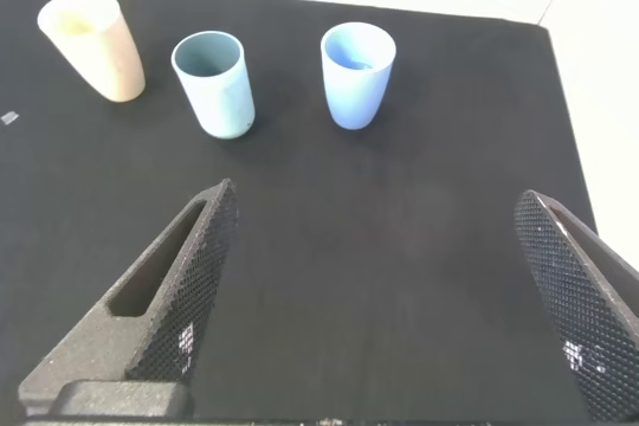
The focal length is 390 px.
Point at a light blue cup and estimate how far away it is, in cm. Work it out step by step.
Location: (357, 46)
Opposite edges: (358, 23), (358, 128)
Span in the image = 128 - 23 = 105 px
Physical span: about 11.5 cm
Distance = focal length * physical span / span in the image = 390 * 11.5 / 105 = 42.7 cm
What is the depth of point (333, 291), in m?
0.38
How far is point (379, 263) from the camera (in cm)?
39.8
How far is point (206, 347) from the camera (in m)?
0.35
